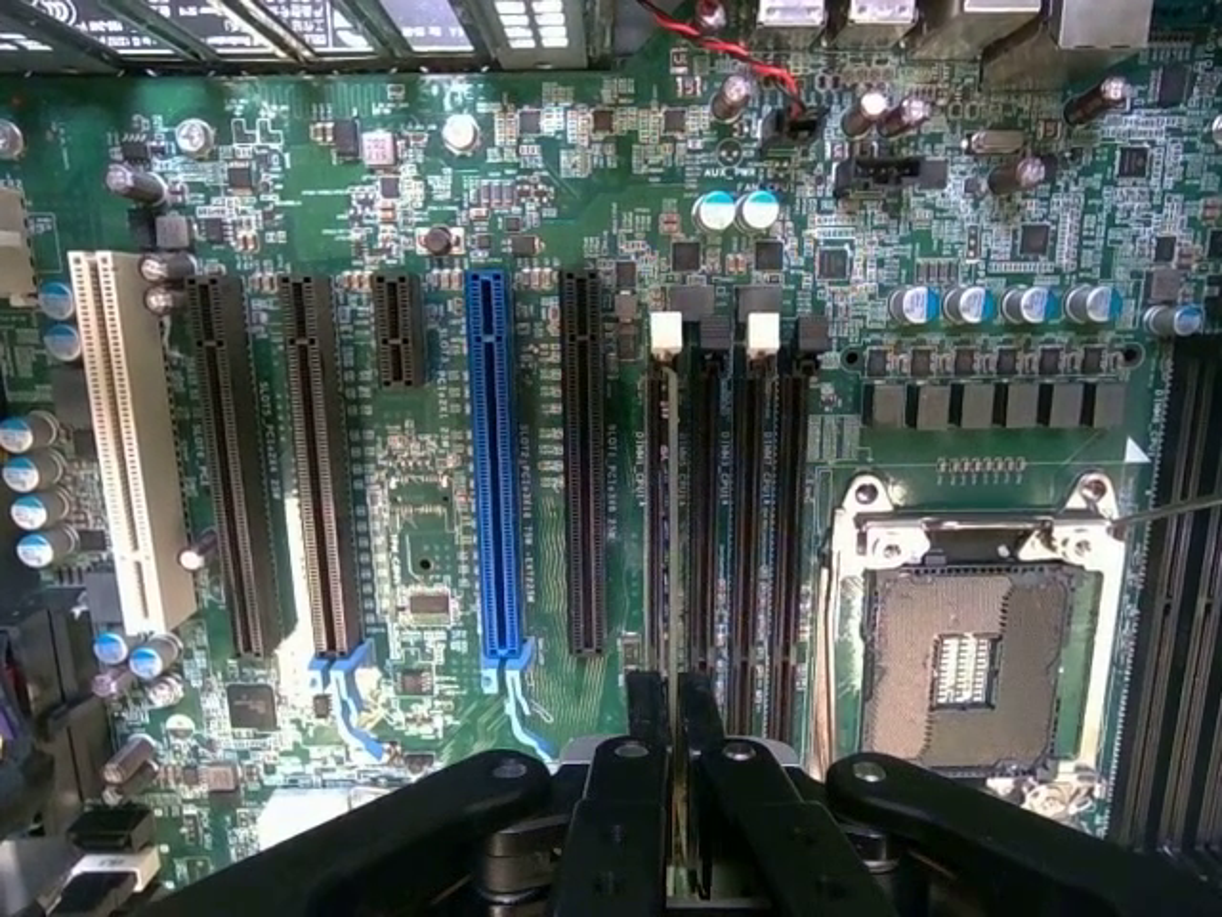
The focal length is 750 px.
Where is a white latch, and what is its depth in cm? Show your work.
Position in the image: (665, 337)
Edge pixels: (666, 312), (666, 360)
Size in pixels = 360 - 312 = 48 px
Physical size ~ 1.0 cm
Depth = focal length * physical size / size in pixels = 750 * 1.0 / 48 = 15.6 cm
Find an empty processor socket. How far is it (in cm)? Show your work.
Position in the image: (965, 660)
Edge pixels: (824, 613), (1114, 630)
Size in pixels = sqrt((1114 - 824)**2 + (630 - 613)**2) = 290 px
Physical size ~ 7.6 cm
Depth = focal length * physical size / size in pixels = 750 * 7.6 / 290 = 19.7 cm
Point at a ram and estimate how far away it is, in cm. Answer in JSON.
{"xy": [661, 537], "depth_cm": 18.3}
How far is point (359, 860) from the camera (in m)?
0.079
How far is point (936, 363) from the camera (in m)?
0.176
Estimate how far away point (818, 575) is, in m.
0.186
